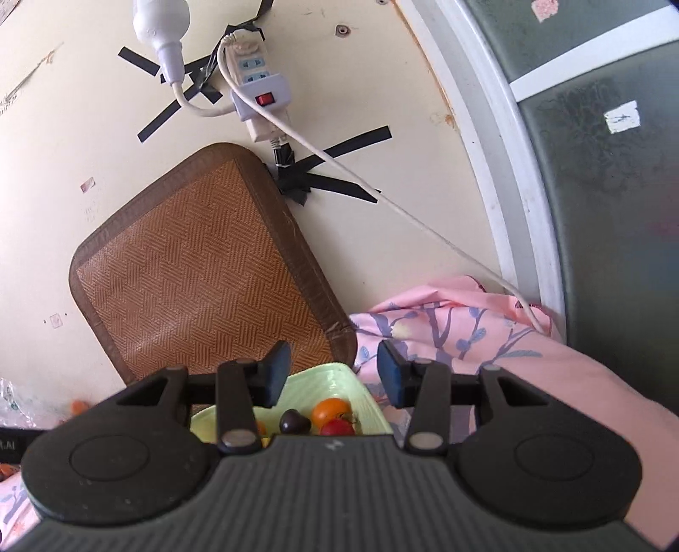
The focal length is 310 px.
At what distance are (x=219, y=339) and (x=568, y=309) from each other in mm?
476

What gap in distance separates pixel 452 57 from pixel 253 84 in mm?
269

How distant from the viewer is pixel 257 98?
322mm

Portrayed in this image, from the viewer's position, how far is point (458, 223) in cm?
43.2

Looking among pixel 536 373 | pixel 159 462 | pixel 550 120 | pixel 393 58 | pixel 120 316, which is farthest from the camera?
pixel 120 316

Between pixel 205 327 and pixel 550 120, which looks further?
pixel 205 327

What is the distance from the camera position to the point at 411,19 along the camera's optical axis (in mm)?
351

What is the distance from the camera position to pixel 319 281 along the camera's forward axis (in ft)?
1.345

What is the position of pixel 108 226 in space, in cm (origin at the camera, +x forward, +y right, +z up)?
(39.3, -33.9, 6.8)

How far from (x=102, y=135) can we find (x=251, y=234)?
317 millimetres

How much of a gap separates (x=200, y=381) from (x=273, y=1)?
532mm

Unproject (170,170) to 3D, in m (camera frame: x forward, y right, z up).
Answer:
(0.387, -0.225, 0.141)

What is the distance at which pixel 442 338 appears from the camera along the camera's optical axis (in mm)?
367

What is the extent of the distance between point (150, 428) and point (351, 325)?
1.224 ft

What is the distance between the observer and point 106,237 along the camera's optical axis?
0.393 metres

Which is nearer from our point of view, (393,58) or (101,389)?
(393,58)

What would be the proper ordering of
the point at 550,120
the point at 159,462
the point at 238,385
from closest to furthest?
the point at 159,462, the point at 238,385, the point at 550,120

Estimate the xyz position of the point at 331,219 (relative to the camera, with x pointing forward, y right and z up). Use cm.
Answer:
(42.2, -0.1, 7.0)

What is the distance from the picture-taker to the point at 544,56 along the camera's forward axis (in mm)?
198

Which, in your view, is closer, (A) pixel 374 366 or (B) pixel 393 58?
(A) pixel 374 366

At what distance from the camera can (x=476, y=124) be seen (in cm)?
36.2

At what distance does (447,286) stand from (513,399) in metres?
0.344

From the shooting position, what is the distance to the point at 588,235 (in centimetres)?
25.4
